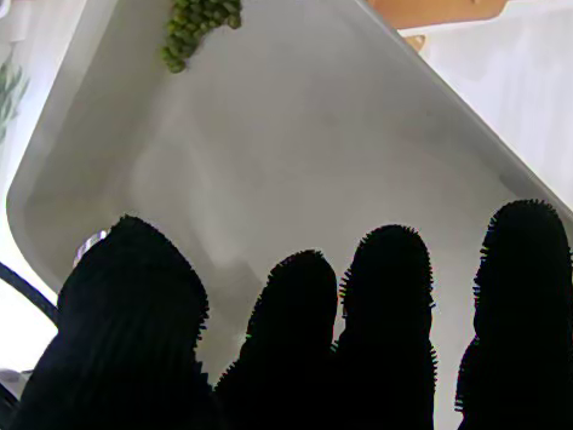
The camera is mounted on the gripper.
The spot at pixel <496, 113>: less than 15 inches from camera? no
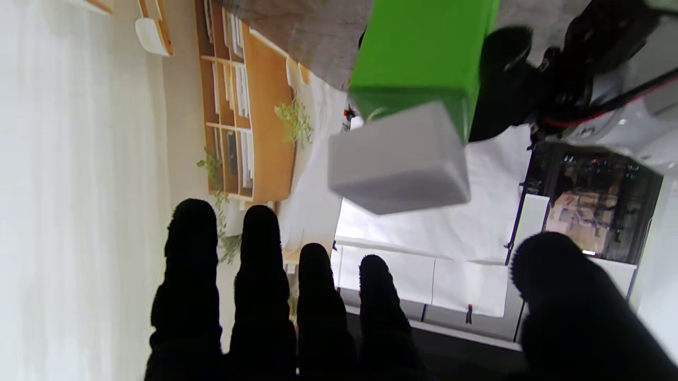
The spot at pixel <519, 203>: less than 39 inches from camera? no
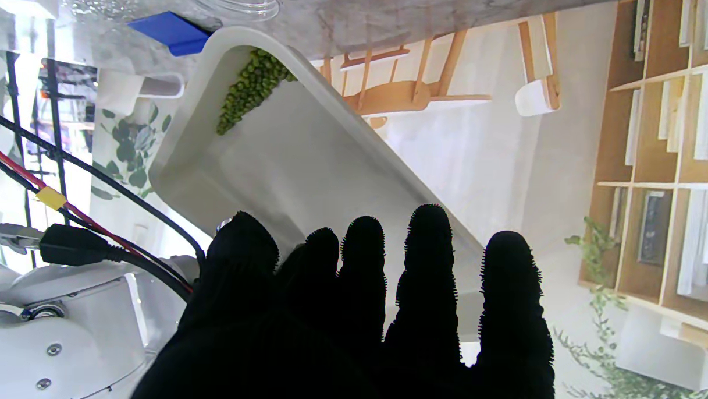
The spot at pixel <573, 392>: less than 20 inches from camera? yes
